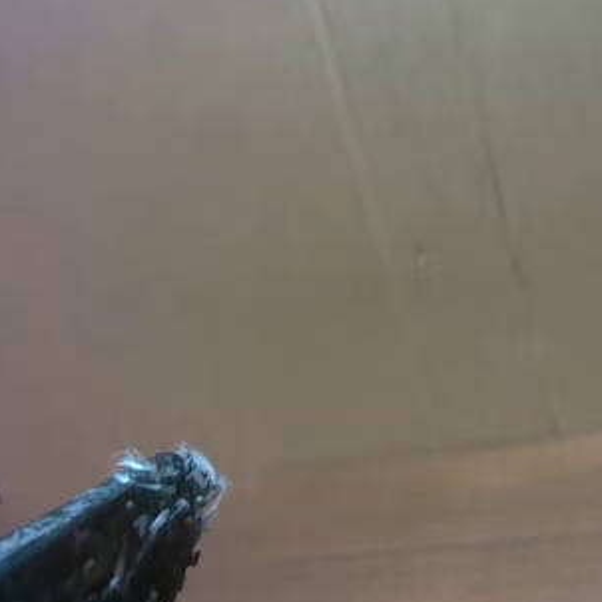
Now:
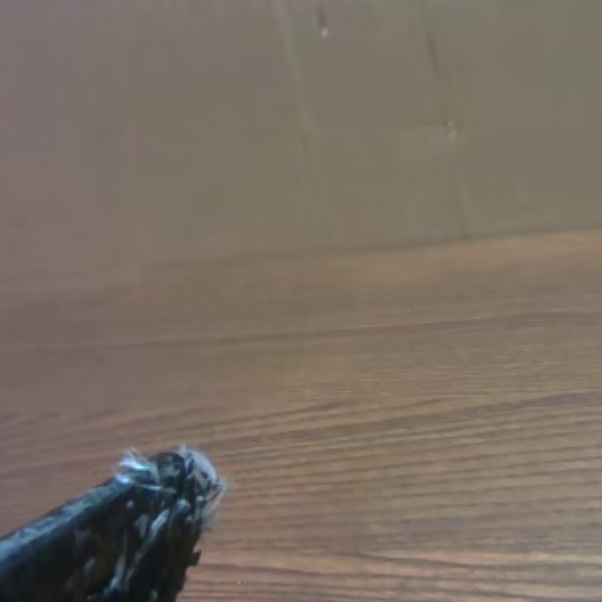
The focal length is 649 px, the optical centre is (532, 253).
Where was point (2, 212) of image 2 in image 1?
[140, 422]
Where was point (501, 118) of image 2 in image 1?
[582, 327]
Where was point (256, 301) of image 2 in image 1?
[363, 510]
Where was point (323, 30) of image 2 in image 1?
[421, 259]
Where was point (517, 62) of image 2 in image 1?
[594, 278]
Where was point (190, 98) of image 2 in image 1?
[305, 320]
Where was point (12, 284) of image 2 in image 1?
hidden
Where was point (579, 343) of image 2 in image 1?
out of view
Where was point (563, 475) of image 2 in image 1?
out of view
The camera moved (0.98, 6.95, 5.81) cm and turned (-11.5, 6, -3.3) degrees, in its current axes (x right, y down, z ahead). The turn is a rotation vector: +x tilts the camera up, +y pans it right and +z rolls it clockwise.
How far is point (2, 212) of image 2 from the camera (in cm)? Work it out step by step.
In image 1: (140, 422)
Lens distortion: too large to triangulate
Depth by eye ≈ 72.1 cm
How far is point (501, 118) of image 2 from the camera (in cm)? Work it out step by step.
In image 1: (582, 327)
Lens distortion: small
With the camera's turn undone = (582, 327) rotated by (11.5, -6, 3.3) degrees = (513, 197)
Shift in y = 197 - 118 = 79 px
Pixels from centre = 197 - 253 = -56 px
Depth = (focal length × move down - pixels from centre × move ahead) / shift = (649 × 6.95 - (-56) × 5.81) / 79 = (4510.55 - (-325.36)) / 79 = 4835.91 / 79 = 61.2 cm
